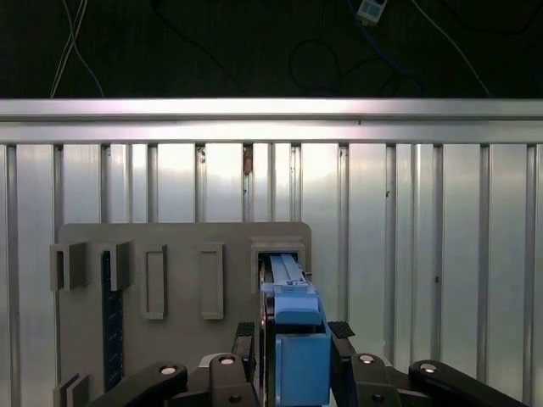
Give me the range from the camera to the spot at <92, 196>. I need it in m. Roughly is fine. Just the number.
0.27
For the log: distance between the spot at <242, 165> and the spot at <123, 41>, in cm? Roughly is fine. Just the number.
105
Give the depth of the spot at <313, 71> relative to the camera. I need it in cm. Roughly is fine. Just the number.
107
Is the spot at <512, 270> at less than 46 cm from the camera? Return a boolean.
True
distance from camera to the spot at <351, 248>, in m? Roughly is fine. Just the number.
0.27
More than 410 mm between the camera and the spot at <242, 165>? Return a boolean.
False
